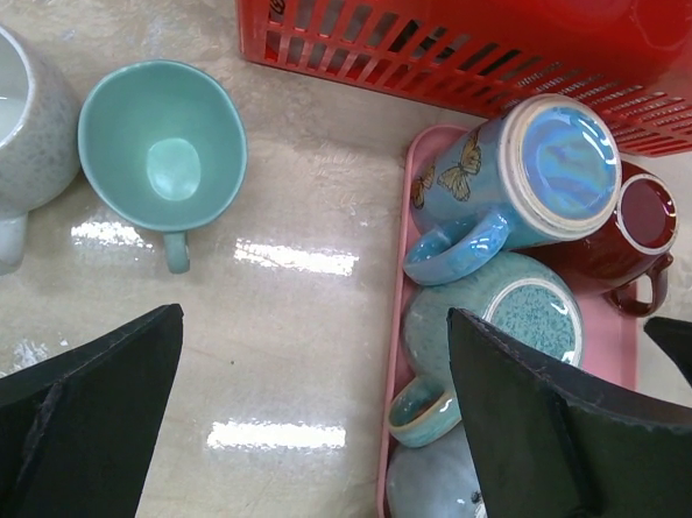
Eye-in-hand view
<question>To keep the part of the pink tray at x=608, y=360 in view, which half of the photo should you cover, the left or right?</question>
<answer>left</answer>
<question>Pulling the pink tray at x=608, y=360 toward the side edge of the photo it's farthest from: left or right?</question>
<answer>left</answer>
